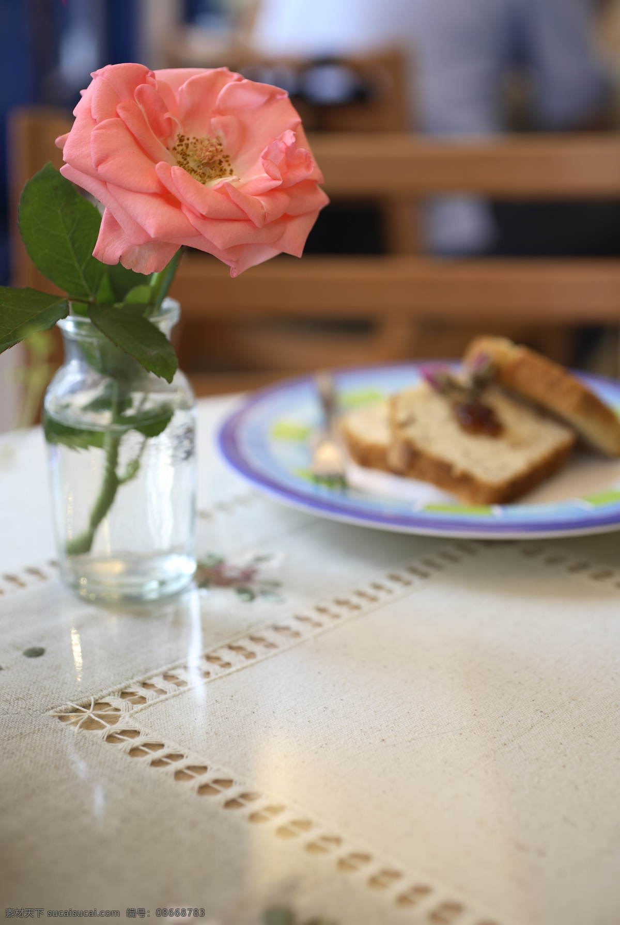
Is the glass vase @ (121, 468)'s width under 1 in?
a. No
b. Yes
a. No
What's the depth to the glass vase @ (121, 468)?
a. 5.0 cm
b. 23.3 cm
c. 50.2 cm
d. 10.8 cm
c. 50.2 cm
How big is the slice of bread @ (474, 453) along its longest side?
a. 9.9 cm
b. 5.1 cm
a. 9.9 cm
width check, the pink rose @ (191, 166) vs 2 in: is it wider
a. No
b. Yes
b. Yes
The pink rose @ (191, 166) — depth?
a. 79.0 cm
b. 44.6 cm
b. 44.6 cm
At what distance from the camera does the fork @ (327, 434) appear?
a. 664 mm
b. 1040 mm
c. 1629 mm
a. 664 mm
